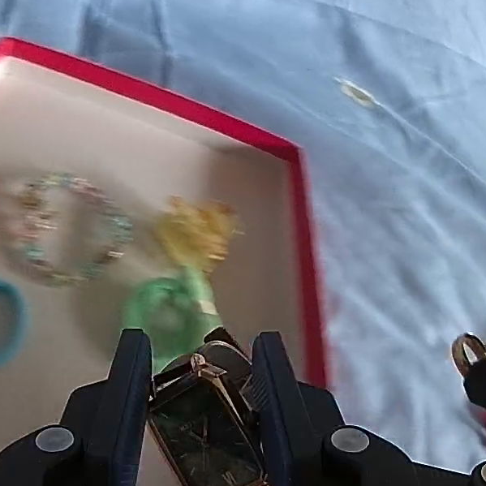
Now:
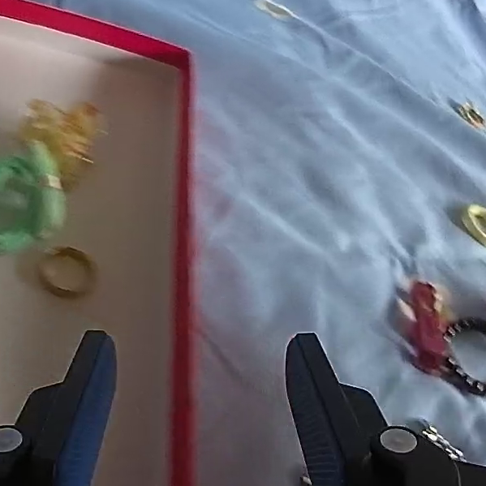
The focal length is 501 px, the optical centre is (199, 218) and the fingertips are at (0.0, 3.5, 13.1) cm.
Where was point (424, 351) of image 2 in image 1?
out of view
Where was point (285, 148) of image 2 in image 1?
[379, 243]
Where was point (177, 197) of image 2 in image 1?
[301, 297]
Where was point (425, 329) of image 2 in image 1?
out of view
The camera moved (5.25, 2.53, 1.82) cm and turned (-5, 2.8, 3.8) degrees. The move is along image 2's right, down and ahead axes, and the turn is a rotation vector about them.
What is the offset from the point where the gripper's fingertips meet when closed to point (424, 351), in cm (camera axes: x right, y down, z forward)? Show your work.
Match in image 1: out of view, so can't triangulate
Depth ~ 22.5 cm
Right of the camera ~ 11.2 cm
Down from the camera ~ 6.7 cm
From the fingertips = (right, down, depth) - fingertips = (11.2, 6.7, 22.5) - (0.0, 3.5, 13.1) = (11.2, 3.2, 9.4) cm
If I closed now, would that point be between the fingertips? no
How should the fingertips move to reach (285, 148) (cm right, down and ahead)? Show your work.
Match in image 1: (379, 243)
Lens distortion: too large to triangulate
Depth ~ 31.3 cm
Right of the camera = (x - centre x) * depth / focal length = (285 - 199) * 31.3 / 501 = 5.4 cm
Down from the camera = (y - centre y) * depth / focal length = (148 - 218) * 31.3 / 501 = -4.4 cm
From the fingertips = (right, down, depth) - fingertips = (5.4, -4.4, 31.3) - (0.0, 3.5, 13.1) = (5.4, -7.9, 18.2) cm
If I closed now, would that point be between the fingertips? no
